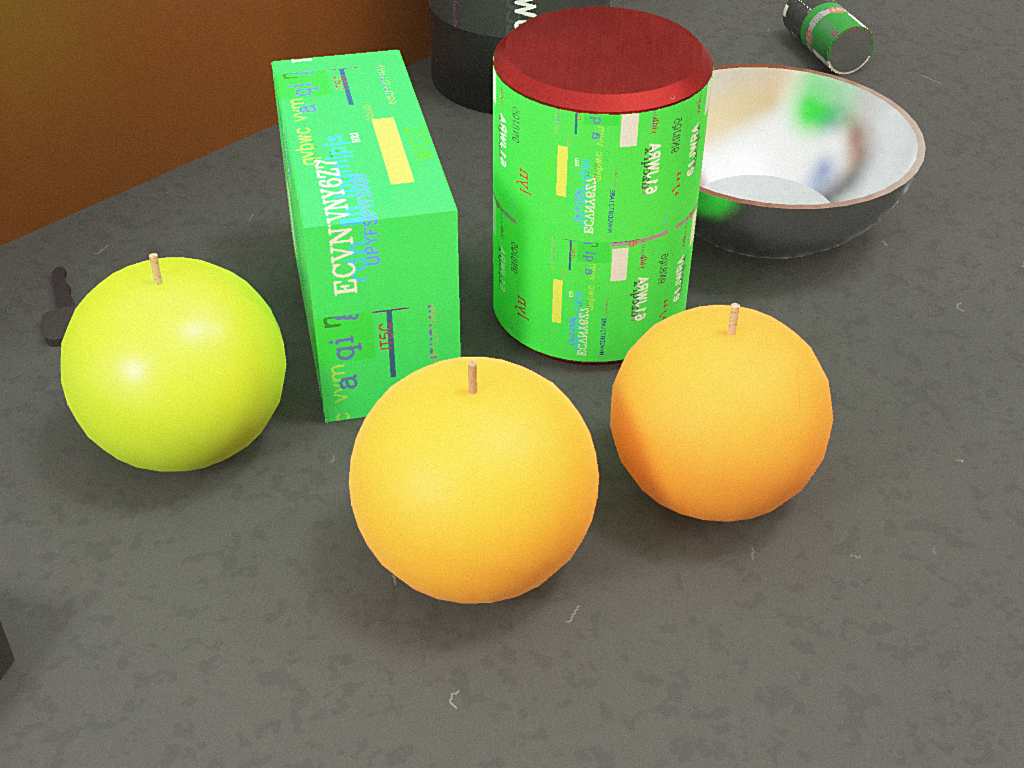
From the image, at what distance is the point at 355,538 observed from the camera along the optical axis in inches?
16.32

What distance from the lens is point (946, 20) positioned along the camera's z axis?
71.3cm

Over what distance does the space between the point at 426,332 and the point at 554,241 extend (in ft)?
0.176

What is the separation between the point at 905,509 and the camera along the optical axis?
1.399ft

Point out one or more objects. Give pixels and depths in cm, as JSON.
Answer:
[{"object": "bowl", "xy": [799, 160], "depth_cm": 57.6}, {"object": "can", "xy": [595, 178], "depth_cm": 42.6}]

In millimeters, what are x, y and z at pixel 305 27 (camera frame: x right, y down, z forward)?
(-96, -165, 606)

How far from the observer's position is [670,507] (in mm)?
407

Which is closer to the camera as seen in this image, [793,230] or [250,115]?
[793,230]

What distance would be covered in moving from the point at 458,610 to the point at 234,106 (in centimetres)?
30.3

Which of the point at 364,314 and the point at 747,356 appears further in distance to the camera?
the point at 364,314

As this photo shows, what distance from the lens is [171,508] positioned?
1.391ft

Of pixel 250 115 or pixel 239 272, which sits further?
pixel 250 115

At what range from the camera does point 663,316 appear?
0.475m

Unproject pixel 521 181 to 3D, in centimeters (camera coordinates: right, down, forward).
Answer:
(0.3, -6.8, 44.1)

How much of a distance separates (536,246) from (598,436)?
6.9cm

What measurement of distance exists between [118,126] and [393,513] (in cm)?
27.9

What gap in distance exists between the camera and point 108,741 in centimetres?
35.6

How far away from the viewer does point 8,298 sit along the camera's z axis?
511 mm
